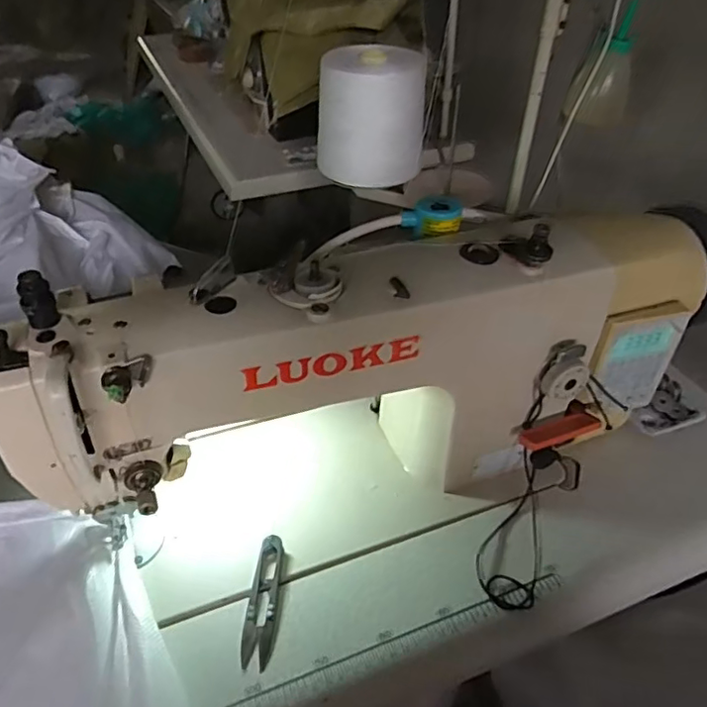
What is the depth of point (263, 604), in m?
0.453
